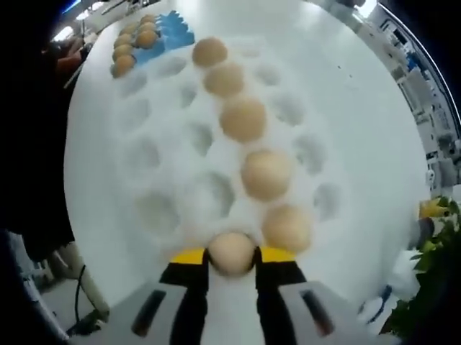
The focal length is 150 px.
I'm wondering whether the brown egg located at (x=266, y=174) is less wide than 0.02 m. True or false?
False.
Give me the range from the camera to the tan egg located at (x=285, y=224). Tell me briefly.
Roughly 0.114 m.
